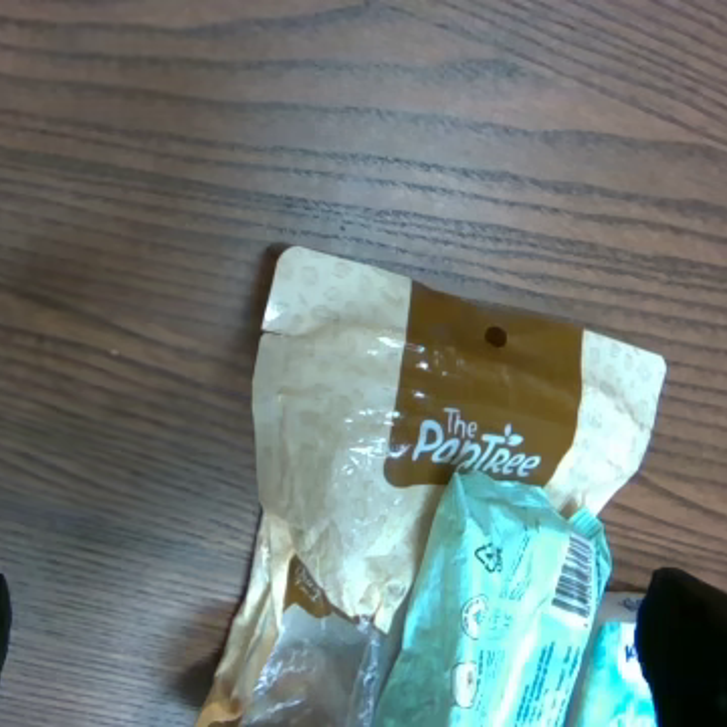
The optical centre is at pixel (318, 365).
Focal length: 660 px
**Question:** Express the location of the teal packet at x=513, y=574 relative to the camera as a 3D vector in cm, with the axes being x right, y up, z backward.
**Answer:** (6.0, -6.4, -20.1)

